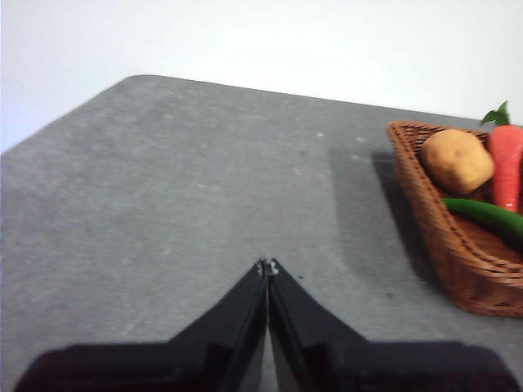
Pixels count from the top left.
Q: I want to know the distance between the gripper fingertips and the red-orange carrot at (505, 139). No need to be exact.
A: 432 mm
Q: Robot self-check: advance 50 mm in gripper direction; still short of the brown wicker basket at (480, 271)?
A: yes
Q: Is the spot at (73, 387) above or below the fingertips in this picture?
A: below
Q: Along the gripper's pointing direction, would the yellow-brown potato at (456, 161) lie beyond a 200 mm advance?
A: yes
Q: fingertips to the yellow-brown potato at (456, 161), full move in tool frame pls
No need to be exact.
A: right: 207 mm, down: 35 mm, forward: 282 mm
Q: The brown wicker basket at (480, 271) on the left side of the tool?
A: no
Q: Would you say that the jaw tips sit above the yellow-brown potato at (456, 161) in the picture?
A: no
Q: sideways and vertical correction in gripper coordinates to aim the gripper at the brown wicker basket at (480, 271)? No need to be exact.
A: right: 142 mm, down: 63 mm
